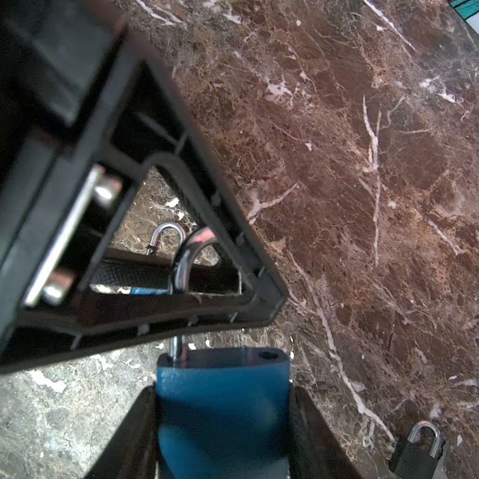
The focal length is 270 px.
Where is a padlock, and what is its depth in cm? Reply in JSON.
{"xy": [413, 463], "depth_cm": 22.5}
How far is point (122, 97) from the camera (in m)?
0.044
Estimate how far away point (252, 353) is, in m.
0.093
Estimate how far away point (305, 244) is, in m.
0.257
